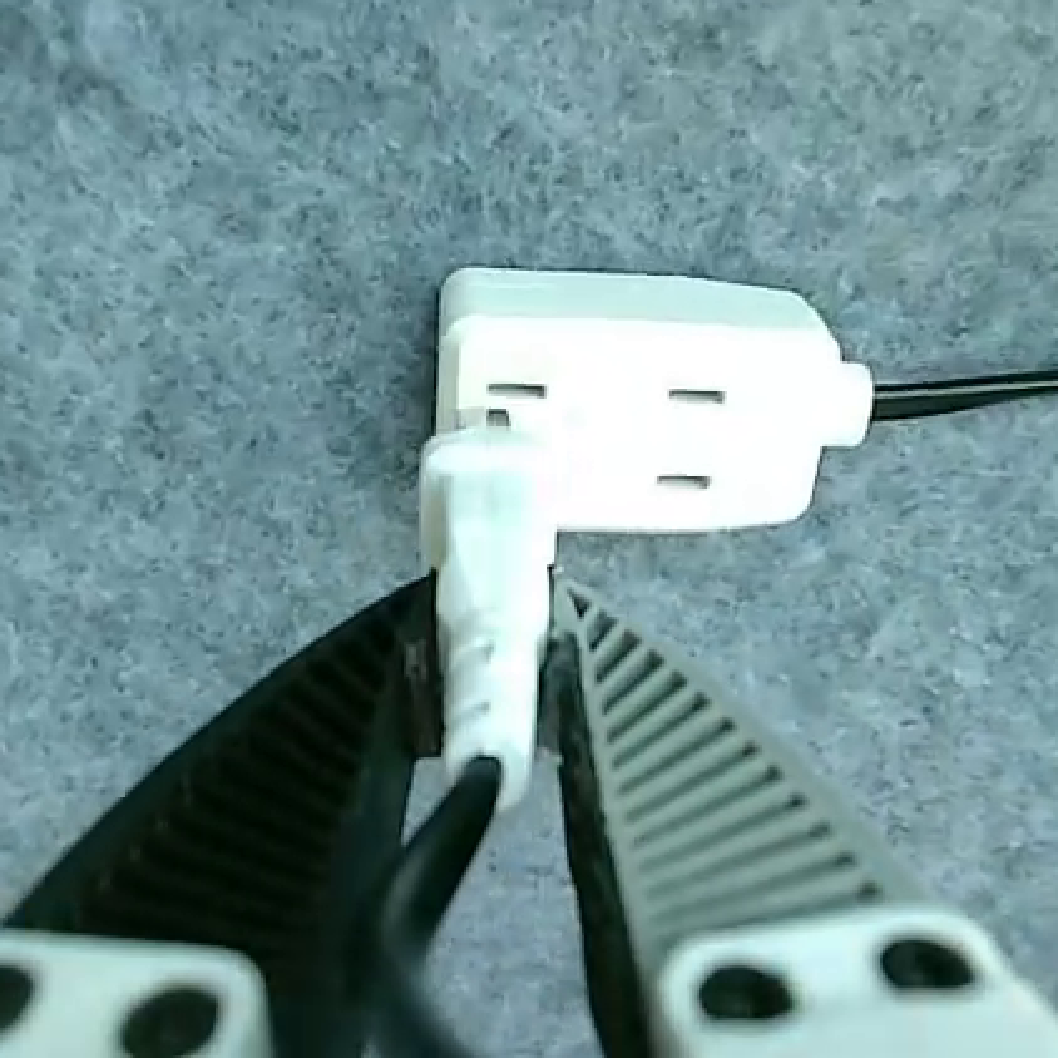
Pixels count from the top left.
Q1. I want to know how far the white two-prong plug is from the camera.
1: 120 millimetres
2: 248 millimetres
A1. 1

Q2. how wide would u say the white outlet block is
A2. 33 millimetres

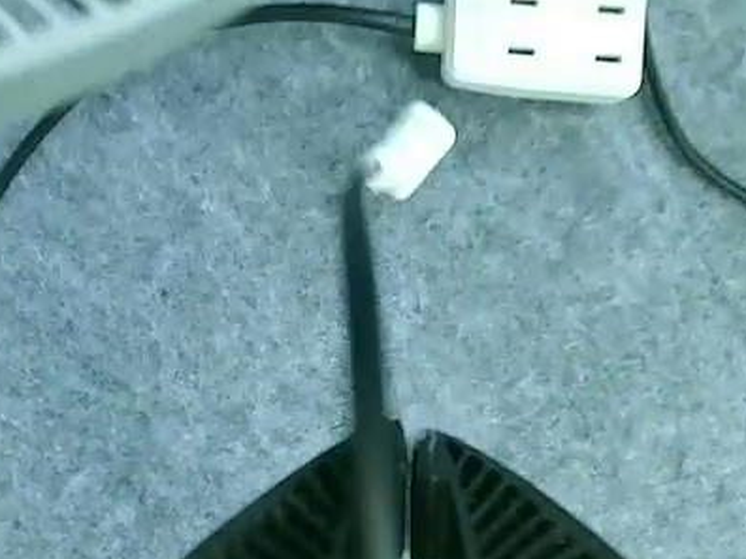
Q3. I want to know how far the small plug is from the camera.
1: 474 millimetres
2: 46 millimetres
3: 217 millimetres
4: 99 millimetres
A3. 3

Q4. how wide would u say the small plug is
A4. 15 millimetres

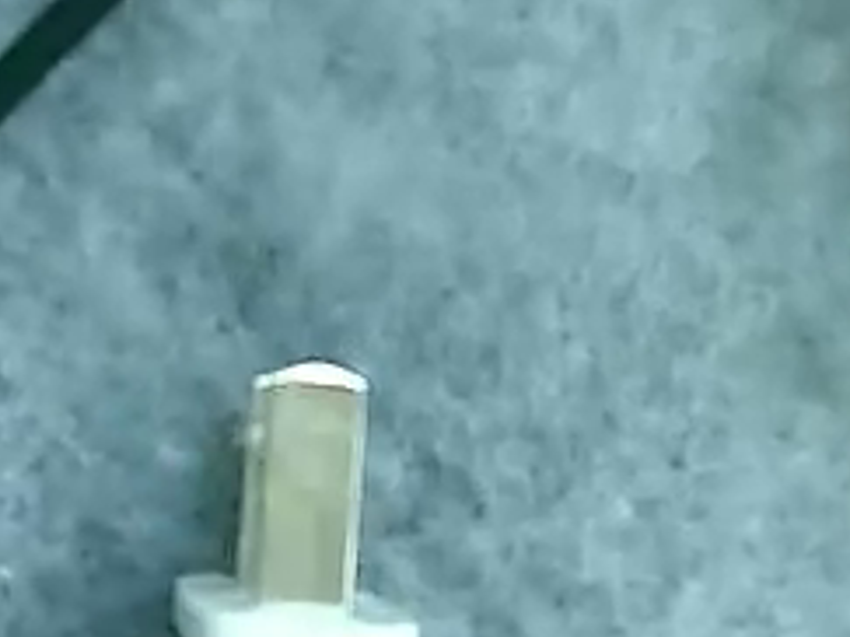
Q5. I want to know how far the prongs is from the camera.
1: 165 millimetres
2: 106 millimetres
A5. 2

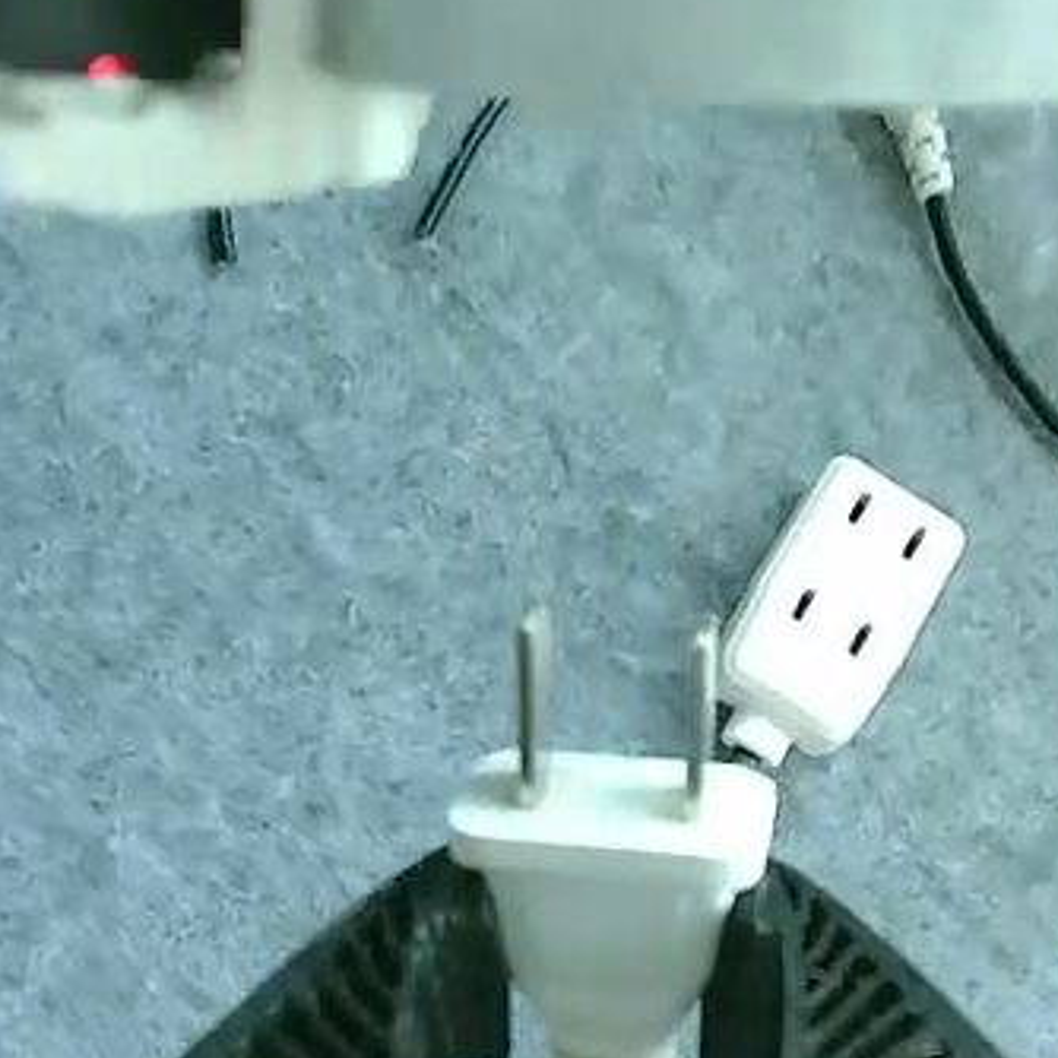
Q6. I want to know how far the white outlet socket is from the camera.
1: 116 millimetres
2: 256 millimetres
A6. 2

